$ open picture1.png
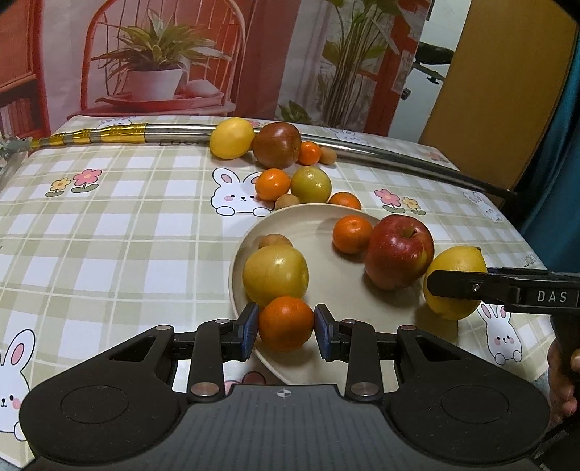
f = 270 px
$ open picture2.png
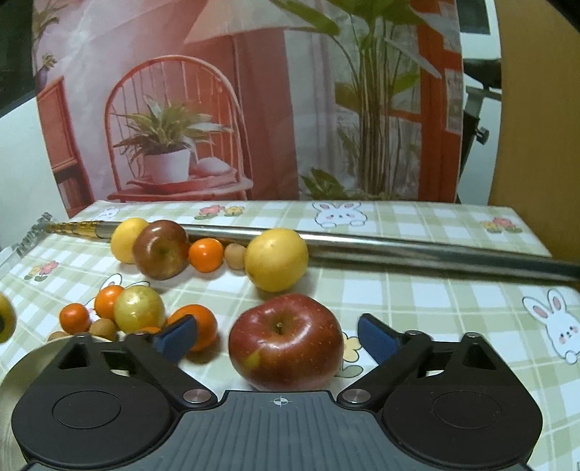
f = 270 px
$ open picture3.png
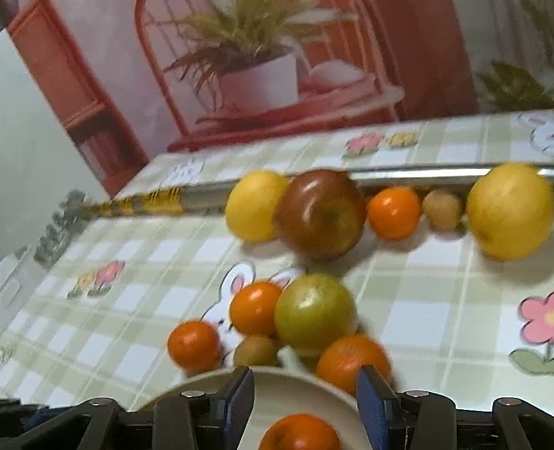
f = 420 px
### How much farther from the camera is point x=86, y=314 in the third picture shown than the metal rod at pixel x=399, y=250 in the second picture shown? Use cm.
14.3 cm

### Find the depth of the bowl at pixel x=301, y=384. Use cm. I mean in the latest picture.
19.5 cm

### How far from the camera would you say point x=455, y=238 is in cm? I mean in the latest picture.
26.6 cm

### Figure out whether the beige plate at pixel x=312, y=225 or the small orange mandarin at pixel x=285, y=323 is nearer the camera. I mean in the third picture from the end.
The small orange mandarin

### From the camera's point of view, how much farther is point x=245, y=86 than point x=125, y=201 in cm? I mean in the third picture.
17.0 cm

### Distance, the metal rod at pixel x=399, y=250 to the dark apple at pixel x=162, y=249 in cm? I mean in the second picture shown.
23.4 cm

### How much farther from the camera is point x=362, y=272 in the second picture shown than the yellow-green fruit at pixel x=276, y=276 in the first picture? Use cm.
9.3 cm

